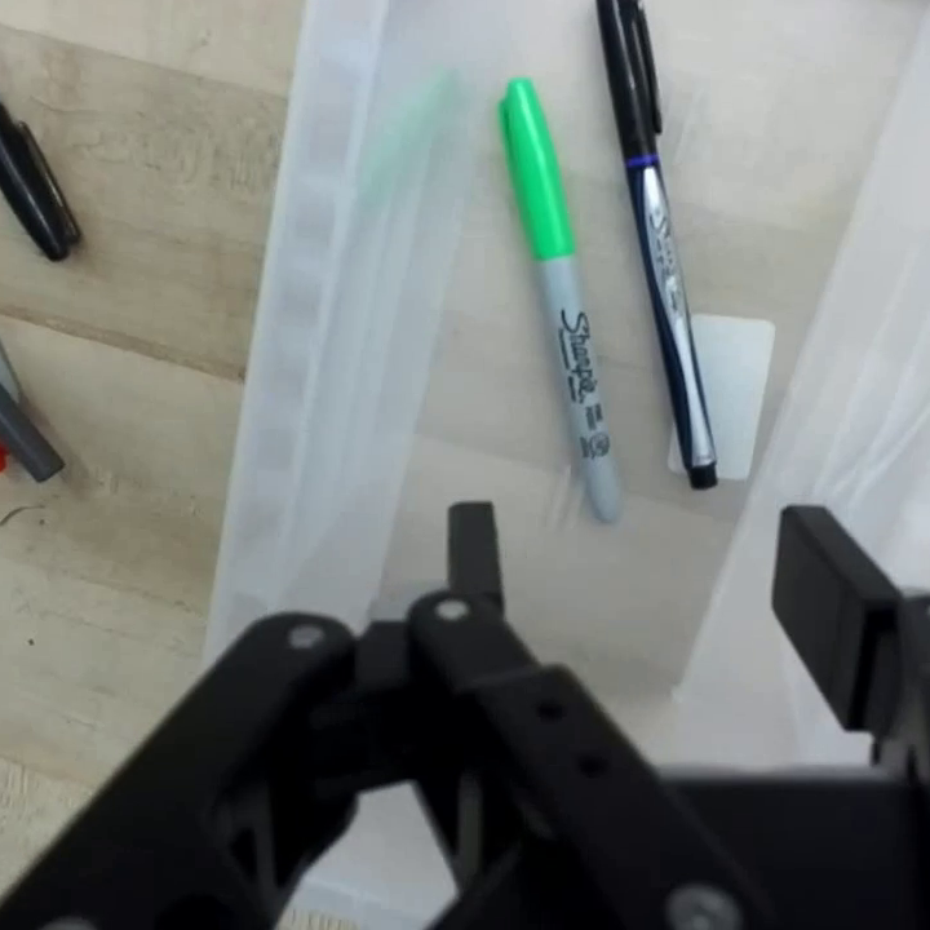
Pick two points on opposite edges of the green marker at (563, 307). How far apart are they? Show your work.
True size ≈ 13.5 cm
Edge pixels: (515, 81), (610, 521)
Size in pixels = √((610 - 515)² + (521 - 81)²) = 450 px
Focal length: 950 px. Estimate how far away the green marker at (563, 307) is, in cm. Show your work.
Distance = focal length · true size / size in pixels = 950 · 13.5 / 450 = 28.5 cm
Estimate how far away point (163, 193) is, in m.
0.304
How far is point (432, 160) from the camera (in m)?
0.285
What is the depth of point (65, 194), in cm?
30.9
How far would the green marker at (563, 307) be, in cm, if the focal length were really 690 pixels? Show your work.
Distance = focal length · true size / size in pixels = 690 · 13.5 / 450 = 20.7 cm
